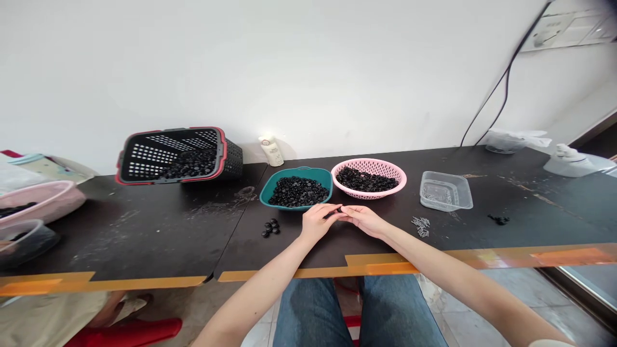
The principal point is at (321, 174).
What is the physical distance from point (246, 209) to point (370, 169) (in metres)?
0.49

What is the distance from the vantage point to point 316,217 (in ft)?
1.12

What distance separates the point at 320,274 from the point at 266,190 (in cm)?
31.7

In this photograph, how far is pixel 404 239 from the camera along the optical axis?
0.32 meters

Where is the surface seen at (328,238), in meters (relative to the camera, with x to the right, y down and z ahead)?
(0.018, 0.228, 0.406)

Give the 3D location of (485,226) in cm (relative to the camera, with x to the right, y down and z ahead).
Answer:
(42.8, 18.4, 39.9)

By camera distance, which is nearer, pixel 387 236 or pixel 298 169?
pixel 387 236

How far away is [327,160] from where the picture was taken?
2.622ft

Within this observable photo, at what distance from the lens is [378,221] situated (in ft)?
1.12

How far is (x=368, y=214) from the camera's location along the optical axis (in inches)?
14.33

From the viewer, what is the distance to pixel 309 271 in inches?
13.25

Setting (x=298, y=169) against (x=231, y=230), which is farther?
(x=298, y=169)

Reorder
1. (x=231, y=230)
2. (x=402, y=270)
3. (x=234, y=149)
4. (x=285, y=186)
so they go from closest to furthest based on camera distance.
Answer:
(x=402, y=270), (x=231, y=230), (x=285, y=186), (x=234, y=149)

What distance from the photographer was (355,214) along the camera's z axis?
0.35 meters

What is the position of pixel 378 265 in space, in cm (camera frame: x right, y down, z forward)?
(12.3, 26.3, 32.9)

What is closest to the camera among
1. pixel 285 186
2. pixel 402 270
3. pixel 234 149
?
pixel 402 270

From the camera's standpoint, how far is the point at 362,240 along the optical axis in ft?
1.33

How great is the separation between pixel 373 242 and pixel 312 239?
173 millimetres

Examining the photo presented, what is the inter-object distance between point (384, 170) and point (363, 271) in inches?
15.93

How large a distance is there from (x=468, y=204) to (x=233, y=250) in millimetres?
630

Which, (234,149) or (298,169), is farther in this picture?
(234,149)

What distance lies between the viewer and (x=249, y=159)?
2.544 ft

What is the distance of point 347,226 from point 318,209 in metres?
0.15
